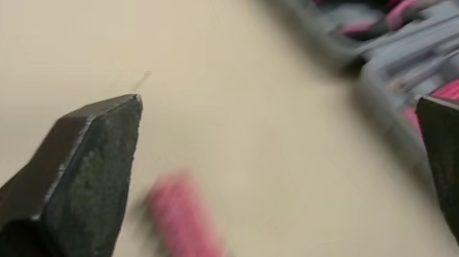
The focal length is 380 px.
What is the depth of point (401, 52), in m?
0.255
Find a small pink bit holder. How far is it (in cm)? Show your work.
Location: (187, 238)
Edges: (164, 244), (213, 225)
Span in the image = √((213 − 164)² + (244 − 225)²) = 53 px
True span ≈ 2.3 cm
Depth = focal length × true span / span in the image = 380 × 2.3 / 53 = 16.5 cm
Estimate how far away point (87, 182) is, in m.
0.065
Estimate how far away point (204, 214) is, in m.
0.181
